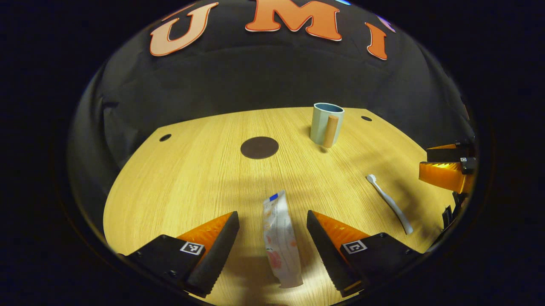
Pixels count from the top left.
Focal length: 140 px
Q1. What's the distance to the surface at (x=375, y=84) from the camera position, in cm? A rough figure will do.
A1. That's 54 centimeters.

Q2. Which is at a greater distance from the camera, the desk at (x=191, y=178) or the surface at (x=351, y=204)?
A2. It's the desk at (x=191, y=178).

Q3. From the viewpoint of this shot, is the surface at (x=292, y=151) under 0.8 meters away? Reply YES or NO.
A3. YES

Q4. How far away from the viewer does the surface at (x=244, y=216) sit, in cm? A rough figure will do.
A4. Around 20 centimeters.

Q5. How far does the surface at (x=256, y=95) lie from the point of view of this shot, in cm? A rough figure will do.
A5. 59 centimeters.

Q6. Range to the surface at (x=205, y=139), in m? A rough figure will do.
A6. Roughly 0.42 meters from the viewpoint.

